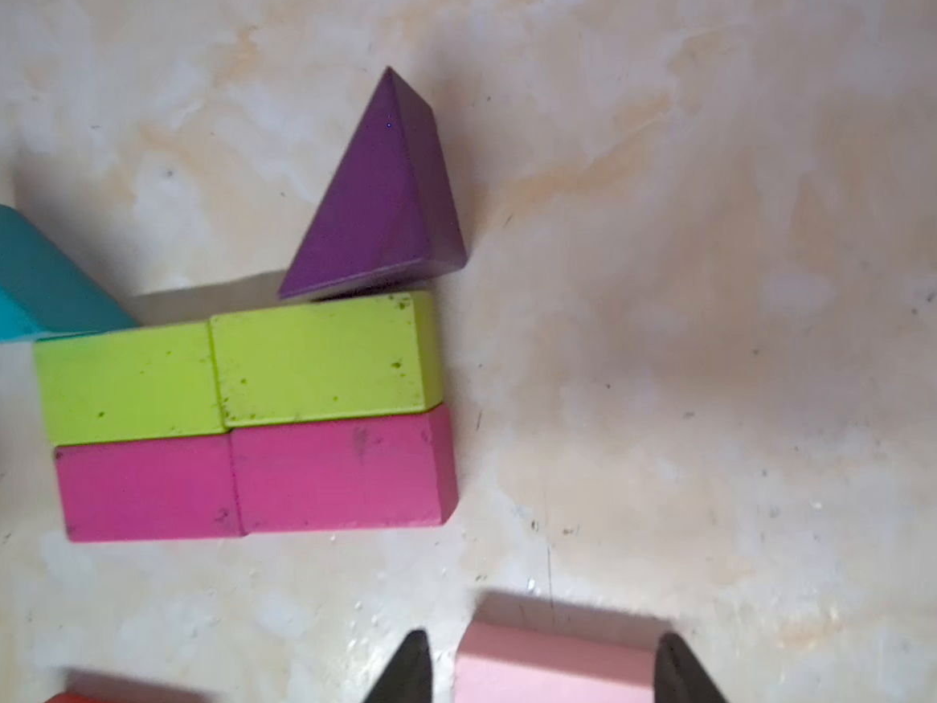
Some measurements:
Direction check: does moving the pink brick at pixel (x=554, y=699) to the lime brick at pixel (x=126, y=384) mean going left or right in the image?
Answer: left
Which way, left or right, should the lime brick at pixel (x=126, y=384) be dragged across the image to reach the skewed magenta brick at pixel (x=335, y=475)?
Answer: right
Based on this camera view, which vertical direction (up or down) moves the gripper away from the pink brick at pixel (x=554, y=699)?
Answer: up
